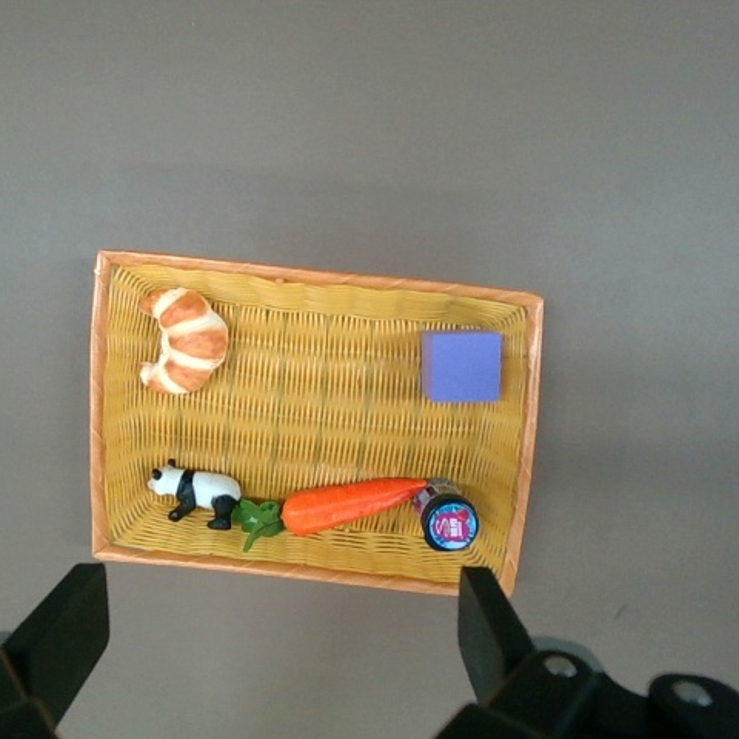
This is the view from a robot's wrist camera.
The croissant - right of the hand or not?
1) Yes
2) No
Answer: 2) No
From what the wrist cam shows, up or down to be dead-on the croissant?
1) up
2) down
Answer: 1) up
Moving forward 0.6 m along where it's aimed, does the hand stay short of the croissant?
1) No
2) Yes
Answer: 1) No
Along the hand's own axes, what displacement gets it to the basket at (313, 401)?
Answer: 0.002 m right, 0.000 m up, 0.429 m forward
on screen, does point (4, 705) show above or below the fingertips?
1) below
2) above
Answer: 1) below
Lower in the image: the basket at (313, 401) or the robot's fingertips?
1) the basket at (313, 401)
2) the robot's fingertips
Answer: 2) the robot's fingertips
